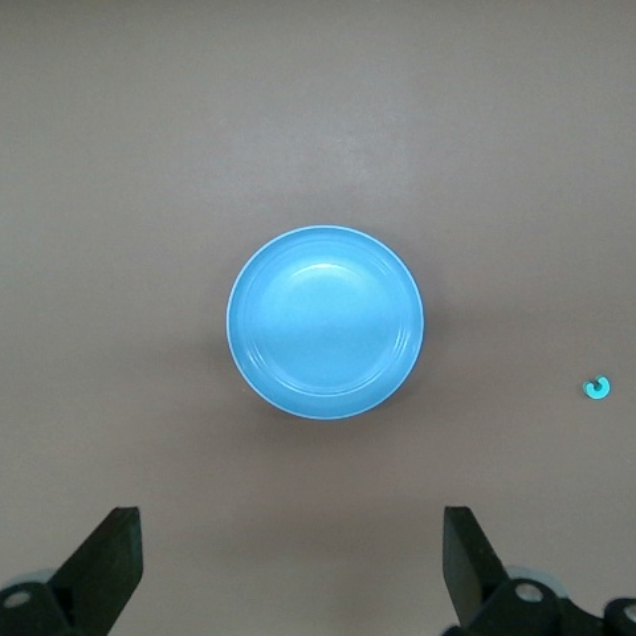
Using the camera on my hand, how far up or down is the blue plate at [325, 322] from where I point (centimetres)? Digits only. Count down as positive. -3.1
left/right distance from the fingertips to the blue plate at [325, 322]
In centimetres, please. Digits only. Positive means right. 0.9
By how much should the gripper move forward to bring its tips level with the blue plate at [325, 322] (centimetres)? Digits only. 36.7
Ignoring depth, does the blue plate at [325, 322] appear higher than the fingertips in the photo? yes
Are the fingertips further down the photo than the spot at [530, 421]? yes
